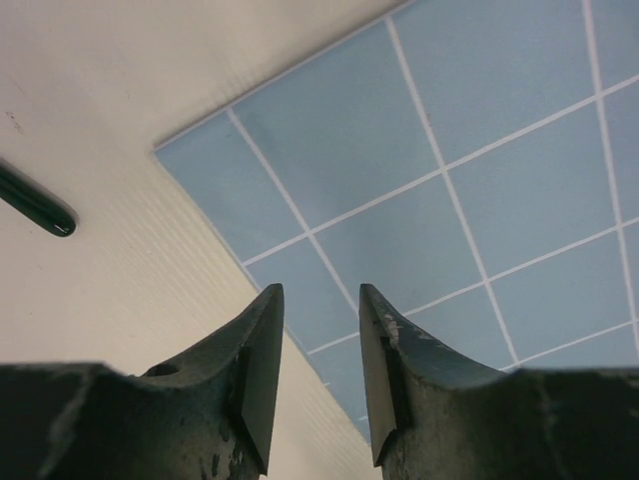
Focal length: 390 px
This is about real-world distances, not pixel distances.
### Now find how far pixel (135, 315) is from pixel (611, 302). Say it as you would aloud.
thirty-one centimetres

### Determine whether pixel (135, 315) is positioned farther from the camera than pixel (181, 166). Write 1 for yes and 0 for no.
1

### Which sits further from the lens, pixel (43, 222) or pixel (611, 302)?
pixel (611, 302)

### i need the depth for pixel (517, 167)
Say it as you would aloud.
twenty-one centimetres

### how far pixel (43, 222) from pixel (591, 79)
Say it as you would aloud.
twenty-nine centimetres

